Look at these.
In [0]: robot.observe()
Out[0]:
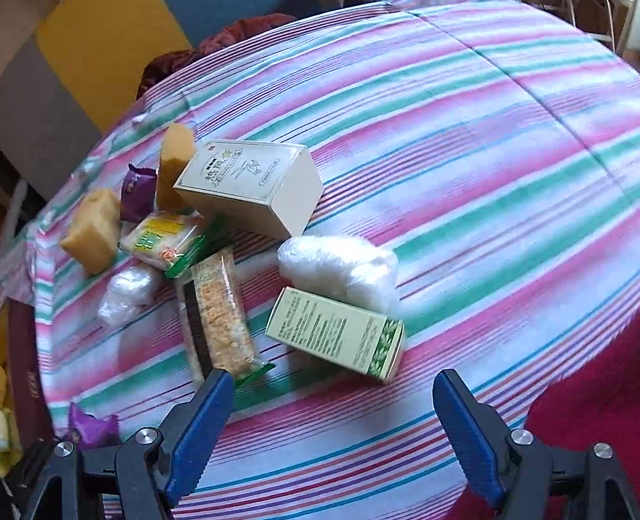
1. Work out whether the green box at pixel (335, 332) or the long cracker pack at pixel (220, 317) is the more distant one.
the long cracker pack
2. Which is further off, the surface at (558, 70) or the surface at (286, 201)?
the surface at (558, 70)
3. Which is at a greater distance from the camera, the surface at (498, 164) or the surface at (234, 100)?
the surface at (234, 100)
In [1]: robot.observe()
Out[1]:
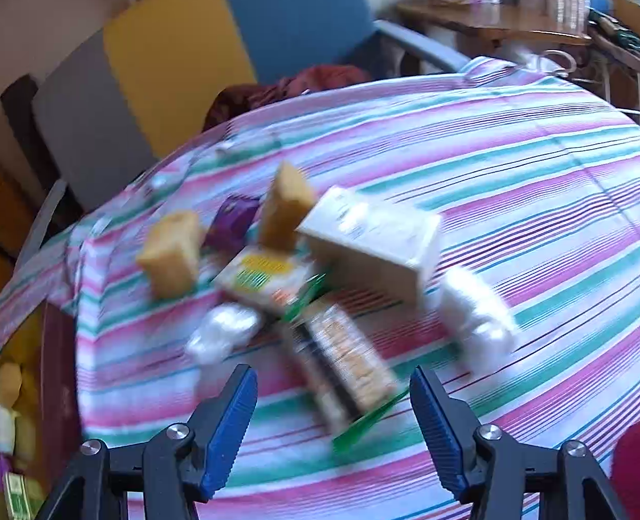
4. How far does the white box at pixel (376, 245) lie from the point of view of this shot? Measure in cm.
roughly 20.6 cm
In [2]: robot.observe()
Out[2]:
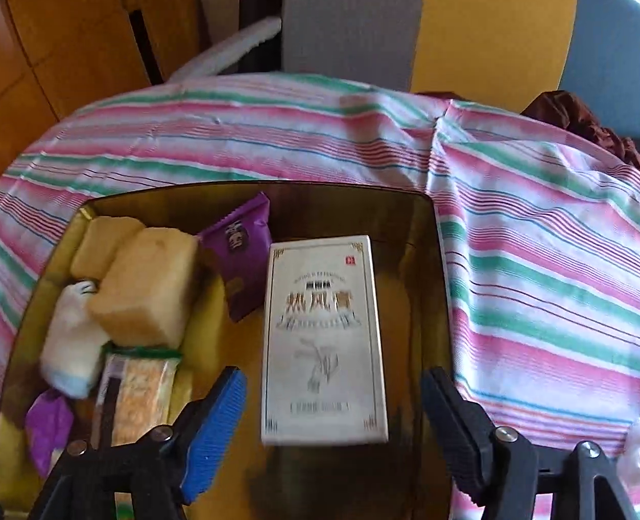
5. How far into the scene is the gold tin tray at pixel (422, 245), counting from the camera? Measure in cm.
roughly 18.3 cm
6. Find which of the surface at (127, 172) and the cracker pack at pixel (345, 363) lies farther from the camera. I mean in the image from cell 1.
the surface at (127, 172)
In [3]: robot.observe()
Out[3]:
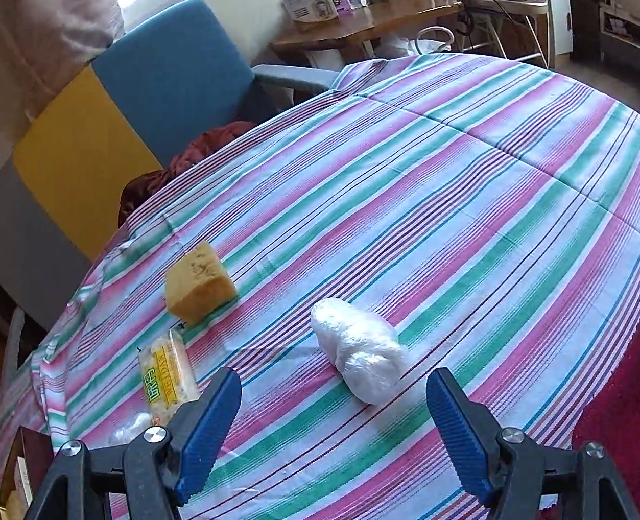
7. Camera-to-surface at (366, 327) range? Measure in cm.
roughly 17.2 cm
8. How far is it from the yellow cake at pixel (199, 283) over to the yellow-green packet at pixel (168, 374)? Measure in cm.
roughly 8.3 cm
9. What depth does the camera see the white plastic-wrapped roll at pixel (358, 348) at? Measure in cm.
roughly 16.5 cm
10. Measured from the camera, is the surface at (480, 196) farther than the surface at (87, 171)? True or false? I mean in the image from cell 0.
false
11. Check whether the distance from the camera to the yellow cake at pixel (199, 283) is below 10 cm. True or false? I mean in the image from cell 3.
false
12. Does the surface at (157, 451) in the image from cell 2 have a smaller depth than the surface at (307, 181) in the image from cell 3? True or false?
true
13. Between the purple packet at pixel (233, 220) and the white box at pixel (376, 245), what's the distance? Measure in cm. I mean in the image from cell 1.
roughly 14.6 cm
